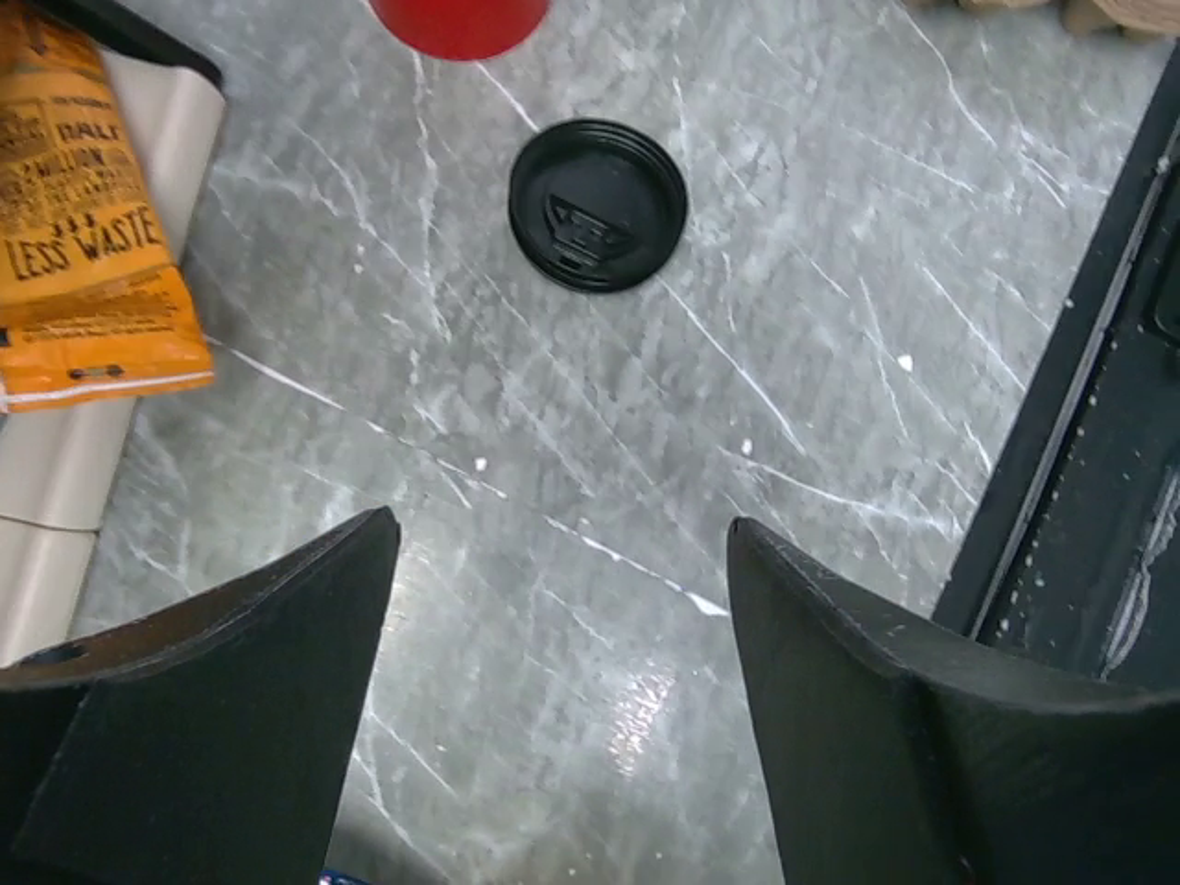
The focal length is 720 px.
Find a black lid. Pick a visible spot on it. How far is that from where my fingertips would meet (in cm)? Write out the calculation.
Where the fingertips would meet: at (558, 533), depth ≈ 14.9 cm
Black lid: at (596, 194), depth ≈ 37.9 cm
Forward = object depth - fingertip depth = 37.9 - 14.9 = 23.0 cm
Right of the fingertips ≈ 1.1 cm
Down from the fingertips ≈ -15.0 cm
Total distance = √(forward² + right² + down²) = √(23.0² + 1.1² + (-15.0)²) = 27.5 cm
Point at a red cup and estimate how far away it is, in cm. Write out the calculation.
Position in the image: (445, 28)
Opposite edges: (389, 30), (531, 30)
Size in the image = 531 - 389 = 142 px
Real size ≈ 7.7 cm
Depth = focal length × real size / size in the image = 720 × 7.7 / 142 = 39.0 cm
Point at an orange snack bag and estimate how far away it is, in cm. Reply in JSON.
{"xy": [100, 323], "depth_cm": 29.9}
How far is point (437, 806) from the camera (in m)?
0.354
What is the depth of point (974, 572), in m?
0.399
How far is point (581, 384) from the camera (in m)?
0.385
